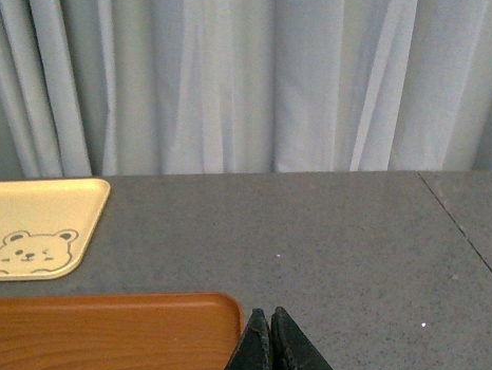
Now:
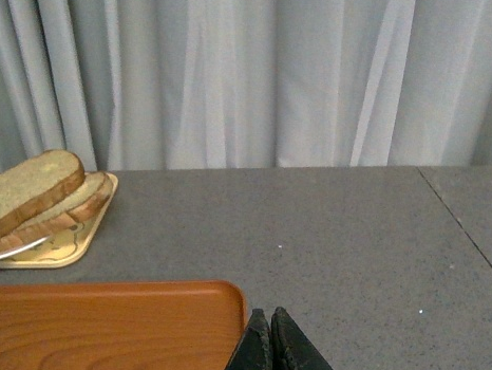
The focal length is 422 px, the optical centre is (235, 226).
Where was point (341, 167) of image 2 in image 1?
[341, 172]
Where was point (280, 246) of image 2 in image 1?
[278, 256]
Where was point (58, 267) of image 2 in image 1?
[51, 279]
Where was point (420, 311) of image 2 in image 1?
[423, 324]
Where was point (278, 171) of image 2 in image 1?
[276, 177]
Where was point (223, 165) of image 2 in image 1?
[220, 170]
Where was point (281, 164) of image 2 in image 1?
[279, 169]
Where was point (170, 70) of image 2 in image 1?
[166, 73]
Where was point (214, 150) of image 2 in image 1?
[211, 155]
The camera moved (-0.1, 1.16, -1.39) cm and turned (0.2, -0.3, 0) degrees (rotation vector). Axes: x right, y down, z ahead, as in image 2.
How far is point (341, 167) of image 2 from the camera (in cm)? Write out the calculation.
Match in image 1: (341, 172)
Lens distortion: small
Without the rotation = (341, 172) rotated by (-0.2, 0.3, 0) degrees = (343, 173)
Shift in y = 173 - 167 = 6 px, too small to triangulate
Depth by eye ~ 69.7 cm
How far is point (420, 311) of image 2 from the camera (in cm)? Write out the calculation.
Match in image 1: (423, 324)
Lens distortion: small
Without the rotation = (423, 324) rotated by (-0.2, 0.3, 0) degrees = (426, 326)
Shift in y = 326 - 311 = 15 px
Pixels from centre = 326 - 226 = 100 px
Depth = (focal length * move down - pixels from centre * move ahead) / shift = (422 * 1.16 - 100 * (-1.39)) / 15 = (489.52 - (-139)) / 15 = 628.52 / 15 = 41.9 cm
